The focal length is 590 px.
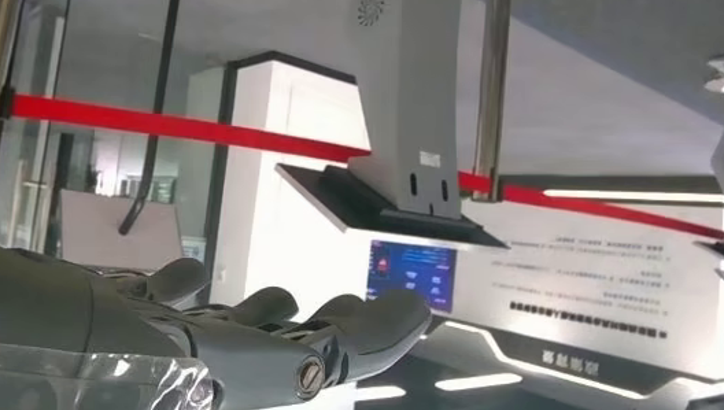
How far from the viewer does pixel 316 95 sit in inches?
146.03

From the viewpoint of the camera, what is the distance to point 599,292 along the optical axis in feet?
25.477

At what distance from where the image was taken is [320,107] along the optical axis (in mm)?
3739

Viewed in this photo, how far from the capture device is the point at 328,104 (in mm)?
3780

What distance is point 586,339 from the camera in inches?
306.74

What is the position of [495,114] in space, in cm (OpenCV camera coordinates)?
(42.2, -29.5, 196.0)

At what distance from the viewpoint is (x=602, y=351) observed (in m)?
7.734

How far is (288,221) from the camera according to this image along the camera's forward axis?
3.773 metres

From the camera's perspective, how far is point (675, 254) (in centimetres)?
753.6

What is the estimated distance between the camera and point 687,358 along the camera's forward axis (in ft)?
24.531
